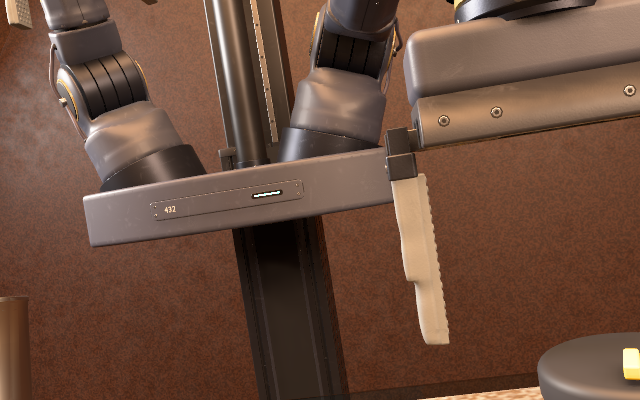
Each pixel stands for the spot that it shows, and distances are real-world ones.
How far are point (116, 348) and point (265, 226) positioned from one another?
111.7 centimetres

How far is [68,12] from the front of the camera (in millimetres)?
796

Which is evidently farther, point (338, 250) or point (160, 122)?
point (338, 250)

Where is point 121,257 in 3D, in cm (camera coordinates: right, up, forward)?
(-66.6, -19.3, 186.5)

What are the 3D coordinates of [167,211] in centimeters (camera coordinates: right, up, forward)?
(-21.1, -1.6, 77.0)

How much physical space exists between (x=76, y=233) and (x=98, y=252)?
3.93 inches

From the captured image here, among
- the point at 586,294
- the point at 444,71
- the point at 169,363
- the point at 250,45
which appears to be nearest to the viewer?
the point at 444,71

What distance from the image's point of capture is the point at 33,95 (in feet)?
6.150

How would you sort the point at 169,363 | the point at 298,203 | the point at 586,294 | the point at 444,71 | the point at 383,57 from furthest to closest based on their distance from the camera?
the point at 169,363 > the point at 586,294 > the point at 383,57 > the point at 298,203 > the point at 444,71

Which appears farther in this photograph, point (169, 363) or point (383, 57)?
point (169, 363)

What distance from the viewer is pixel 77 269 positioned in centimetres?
188.5

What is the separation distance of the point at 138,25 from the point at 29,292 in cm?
98.0

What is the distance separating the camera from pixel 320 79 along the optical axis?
2.638 feet

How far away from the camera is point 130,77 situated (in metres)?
0.861

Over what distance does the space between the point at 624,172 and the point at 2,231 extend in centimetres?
202.9

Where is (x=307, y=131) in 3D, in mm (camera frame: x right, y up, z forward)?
(-18, 97, 784)

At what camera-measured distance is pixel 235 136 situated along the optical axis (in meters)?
0.944

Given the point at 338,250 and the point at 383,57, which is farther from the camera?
the point at 338,250

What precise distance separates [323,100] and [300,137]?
0.061m

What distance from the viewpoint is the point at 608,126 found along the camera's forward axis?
1.670m

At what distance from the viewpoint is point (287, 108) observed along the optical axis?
3.398 ft

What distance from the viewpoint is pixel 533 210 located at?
67.15 inches

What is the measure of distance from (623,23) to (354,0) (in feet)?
1.621
